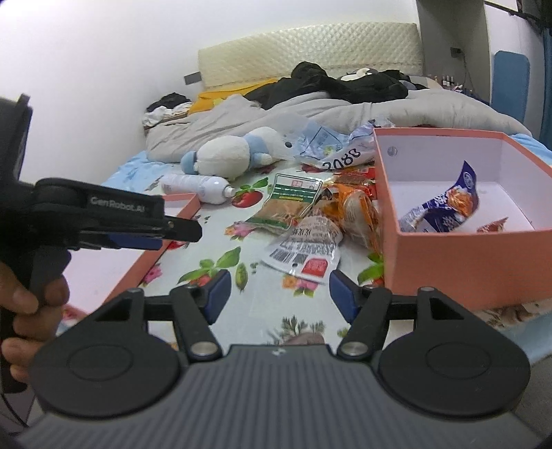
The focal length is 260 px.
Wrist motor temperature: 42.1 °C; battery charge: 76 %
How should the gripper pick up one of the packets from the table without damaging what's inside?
Gently, with a light squeeze
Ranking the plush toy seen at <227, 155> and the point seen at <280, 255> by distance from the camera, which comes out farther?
The plush toy
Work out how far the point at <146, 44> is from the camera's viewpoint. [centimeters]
165.3 centimetres
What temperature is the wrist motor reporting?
42.1 °C
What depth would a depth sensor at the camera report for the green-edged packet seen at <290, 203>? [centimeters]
47.6 centimetres
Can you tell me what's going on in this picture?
A black gripper faces a flower-patterned tabletop holding several packets, a white-and-blue soft toy and a pink box with more packets in it, with a bed covered in clothes and bedding behind.
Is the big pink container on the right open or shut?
Open at the top
